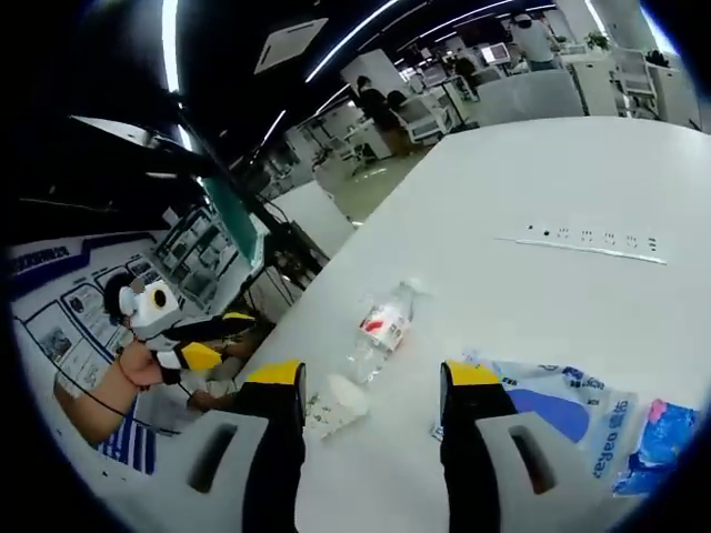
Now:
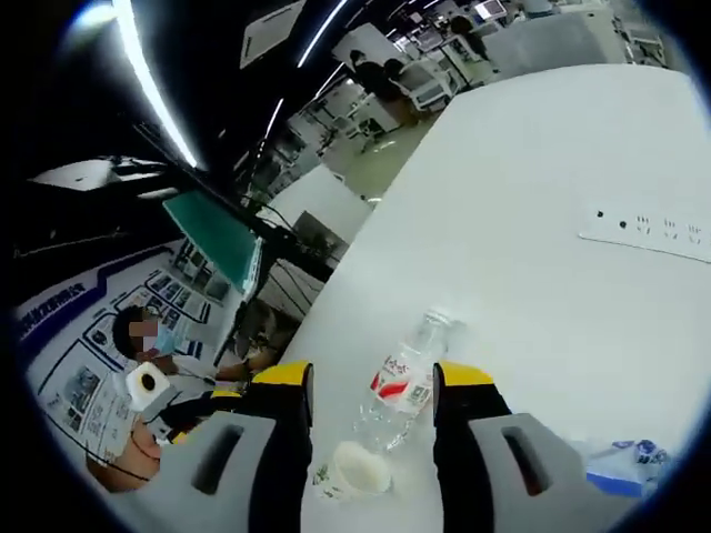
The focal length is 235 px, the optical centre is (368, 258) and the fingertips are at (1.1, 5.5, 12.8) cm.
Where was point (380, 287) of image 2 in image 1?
[367, 274]
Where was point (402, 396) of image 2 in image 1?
[382, 330]
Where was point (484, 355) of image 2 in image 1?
[441, 321]
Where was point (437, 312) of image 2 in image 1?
[410, 282]
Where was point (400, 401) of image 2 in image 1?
[380, 334]
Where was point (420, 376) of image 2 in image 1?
[394, 317]
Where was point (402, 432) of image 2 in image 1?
[380, 365]
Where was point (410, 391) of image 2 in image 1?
[387, 327]
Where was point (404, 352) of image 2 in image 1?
[384, 305]
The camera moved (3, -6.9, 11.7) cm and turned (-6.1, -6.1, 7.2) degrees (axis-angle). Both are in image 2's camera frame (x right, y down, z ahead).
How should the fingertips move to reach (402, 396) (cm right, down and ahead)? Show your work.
In image 1: (382, 330)
Lens distortion: too large to triangulate
Depth by eye: about 18.6 cm
Right of the camera: about 3.1 cm
Down from the camera: about 12.7 cm
From the fingertips = (right, down, depth) - fingertips = (3.1, 12.7, 18.6) - (1.1, 5.5, 12.8) = (2.0, 7.2, 5.8) cm
Between the fingers? no
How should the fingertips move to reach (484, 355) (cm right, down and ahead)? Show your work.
In image 1: (441, 321)
Lens distortion: too large to triangulate
Depth by eye: about 19.9 cm
Right of the camera: about 11.6 cm
Down from the camera: about 9.8 cm
From the fingertips = (right, down, depth) - fingertips = (11.6, 9.8, 19.9) - (1.1, 5.5, 12.8) = (10.5, 4.3, 7.1) cm
Between the fingers? no
